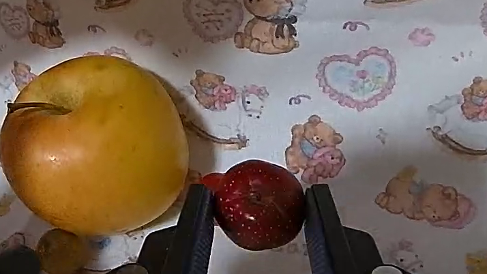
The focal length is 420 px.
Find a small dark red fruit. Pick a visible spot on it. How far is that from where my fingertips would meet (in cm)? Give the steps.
Where the fingertips would meet: at (261, 203), depth ≈ 12.9 cm
Small dark red fruit: at (260, 198), depth ≈ 11.4 cm
Ahead = object depth - fingertip depth = 11.4 - 12.9 = -1.5 cm
Right of the fingertips ≈ -0.1 cm
Down from the fingertips ≈ -0.5 cm
Total distance = sqrt(ahead^2 + right^2 + down^2) = sqrt((-1.5)^2 + (-0.1)^2 + (-0.5)^2) = 1.6 cm
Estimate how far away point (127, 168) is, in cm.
16.2
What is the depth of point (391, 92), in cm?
18.8
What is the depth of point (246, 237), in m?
0.115
